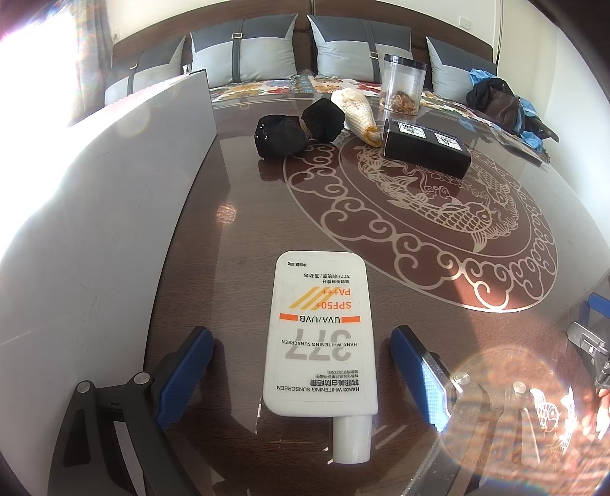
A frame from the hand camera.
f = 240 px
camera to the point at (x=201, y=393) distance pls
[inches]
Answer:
4.0 in
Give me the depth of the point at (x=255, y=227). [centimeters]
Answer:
16.8 cm
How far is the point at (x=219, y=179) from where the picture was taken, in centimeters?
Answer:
20.9 cm
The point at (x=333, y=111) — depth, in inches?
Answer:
8.7 in
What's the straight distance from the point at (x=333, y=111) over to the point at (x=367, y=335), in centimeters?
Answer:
23.7 cm
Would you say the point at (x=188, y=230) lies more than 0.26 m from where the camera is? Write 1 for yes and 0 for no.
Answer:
0
